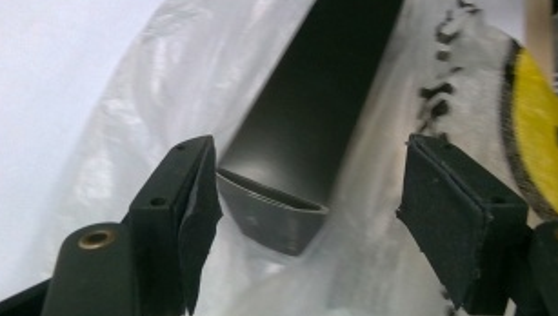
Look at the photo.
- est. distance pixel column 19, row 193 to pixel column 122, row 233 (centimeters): 18.9
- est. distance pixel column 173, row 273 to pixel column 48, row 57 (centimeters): 26.6
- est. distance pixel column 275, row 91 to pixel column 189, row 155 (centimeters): 10.0
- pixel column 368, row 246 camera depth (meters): 0.199
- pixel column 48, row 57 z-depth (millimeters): 274
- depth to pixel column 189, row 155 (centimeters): 9.0
